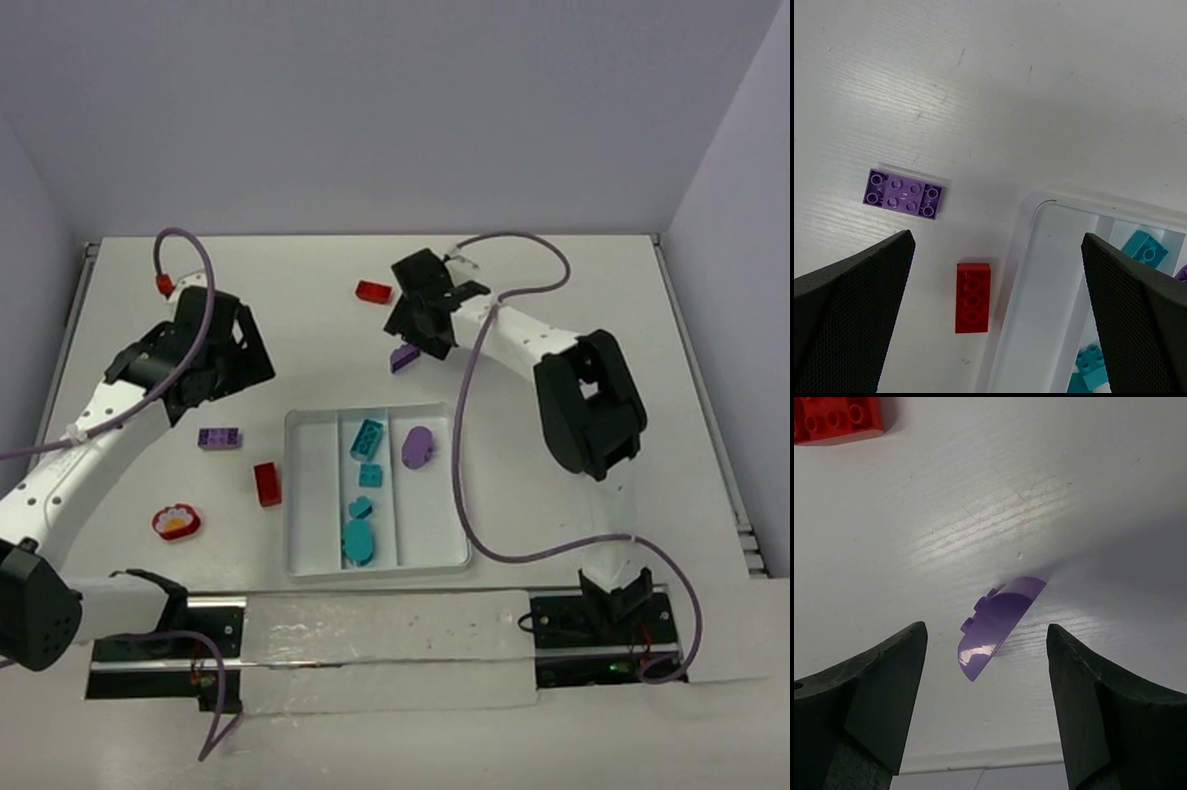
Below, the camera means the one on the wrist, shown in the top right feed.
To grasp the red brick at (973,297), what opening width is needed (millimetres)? Approximately 32 mm.
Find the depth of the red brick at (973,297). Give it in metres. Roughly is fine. About 0.30 m.
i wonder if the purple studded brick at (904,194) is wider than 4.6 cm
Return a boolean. false
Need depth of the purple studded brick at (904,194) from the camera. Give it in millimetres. Close to 280 mm.
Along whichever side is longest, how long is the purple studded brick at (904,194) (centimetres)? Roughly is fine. I'd say 6 cm.
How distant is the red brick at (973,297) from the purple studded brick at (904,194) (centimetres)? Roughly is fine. Just about 12 cm.
